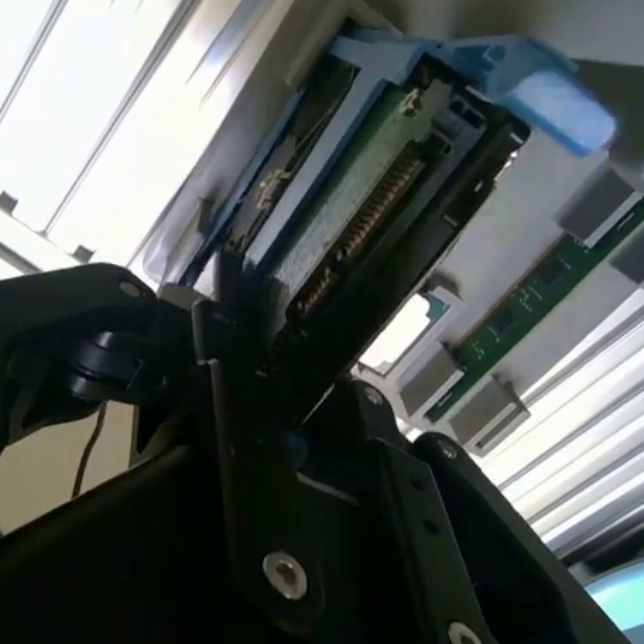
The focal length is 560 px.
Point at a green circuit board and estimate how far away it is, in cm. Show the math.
Location: (569, 261)
Edges: (516, 287), (544, 316)
Size in pixels = √((544 − 516)² + (316 − 287)²) = 40 px
Real size ≈ 1.9 cm
Distance = focal length × real size ÷ size in pixels = 560 × 1.9 ÷ 40 = 26.6 cm
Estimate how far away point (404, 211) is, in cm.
10.0
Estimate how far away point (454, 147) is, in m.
0.096
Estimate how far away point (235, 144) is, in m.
0.236
